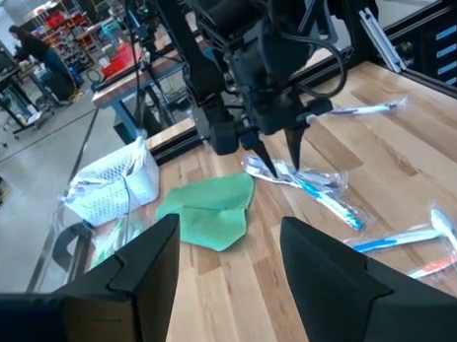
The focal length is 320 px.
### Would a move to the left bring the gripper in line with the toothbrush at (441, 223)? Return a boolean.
false

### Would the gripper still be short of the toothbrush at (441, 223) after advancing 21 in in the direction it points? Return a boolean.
false

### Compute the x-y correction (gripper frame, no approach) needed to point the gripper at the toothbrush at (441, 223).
right by 10.1 in, down by 4.4 in

